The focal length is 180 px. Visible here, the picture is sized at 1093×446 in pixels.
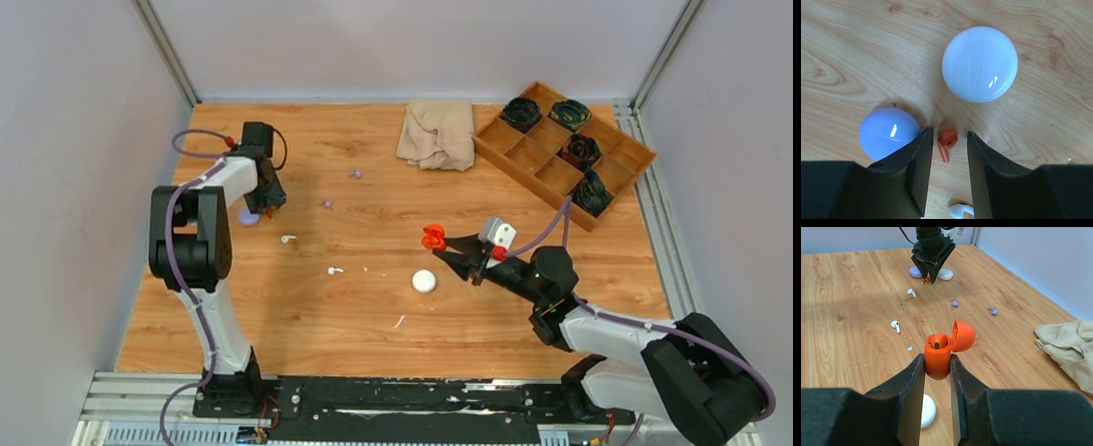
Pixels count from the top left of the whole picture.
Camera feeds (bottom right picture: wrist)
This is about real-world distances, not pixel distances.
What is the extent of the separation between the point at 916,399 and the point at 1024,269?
0.700 meters

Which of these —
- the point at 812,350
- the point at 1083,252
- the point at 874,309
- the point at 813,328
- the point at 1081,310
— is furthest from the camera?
the point at 1081,310

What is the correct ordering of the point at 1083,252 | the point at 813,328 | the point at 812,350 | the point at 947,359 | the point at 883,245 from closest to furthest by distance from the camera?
the point at 947,359
the point at 812,350
the point at 813,328
the point at 1083,252
the point at 883,245

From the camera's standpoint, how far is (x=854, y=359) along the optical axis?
1.052 ft

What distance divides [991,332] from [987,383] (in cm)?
13.9

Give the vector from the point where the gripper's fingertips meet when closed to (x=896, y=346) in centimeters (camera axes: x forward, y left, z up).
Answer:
(20.5, 9.1, -0.3)

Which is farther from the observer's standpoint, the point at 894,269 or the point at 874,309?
the point at 894,269

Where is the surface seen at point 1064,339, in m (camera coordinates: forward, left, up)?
(0.382, -0.260, -0.008)

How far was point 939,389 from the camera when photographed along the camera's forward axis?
304mm

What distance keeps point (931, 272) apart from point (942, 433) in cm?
38.5

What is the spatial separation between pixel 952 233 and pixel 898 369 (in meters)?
0.378

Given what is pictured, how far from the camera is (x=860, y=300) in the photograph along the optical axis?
0.436 m

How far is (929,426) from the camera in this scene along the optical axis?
0.261 meters

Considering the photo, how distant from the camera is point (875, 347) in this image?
34.6cm

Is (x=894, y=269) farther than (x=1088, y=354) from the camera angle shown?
Yes

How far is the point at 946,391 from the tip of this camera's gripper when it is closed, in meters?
0.172

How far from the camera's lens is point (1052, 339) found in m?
0.409

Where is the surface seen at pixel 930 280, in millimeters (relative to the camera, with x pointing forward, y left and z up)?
(520, 44, 160)

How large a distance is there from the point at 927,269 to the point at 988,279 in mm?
230

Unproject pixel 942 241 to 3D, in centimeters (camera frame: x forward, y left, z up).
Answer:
(44.4, 0.9, 23.6)

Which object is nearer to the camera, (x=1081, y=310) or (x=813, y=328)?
(x=813, y=328)

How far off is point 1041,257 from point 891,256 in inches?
20.32

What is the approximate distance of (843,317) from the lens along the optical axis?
0.389 metres

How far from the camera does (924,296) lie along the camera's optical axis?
19.11 inches

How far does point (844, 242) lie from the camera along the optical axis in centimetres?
60.7

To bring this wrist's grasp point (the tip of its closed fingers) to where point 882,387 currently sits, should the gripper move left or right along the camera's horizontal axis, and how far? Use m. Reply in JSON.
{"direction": "left", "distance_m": 0.022}

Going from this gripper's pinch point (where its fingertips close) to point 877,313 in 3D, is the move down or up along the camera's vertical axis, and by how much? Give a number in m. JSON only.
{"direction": "up", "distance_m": 0.071}
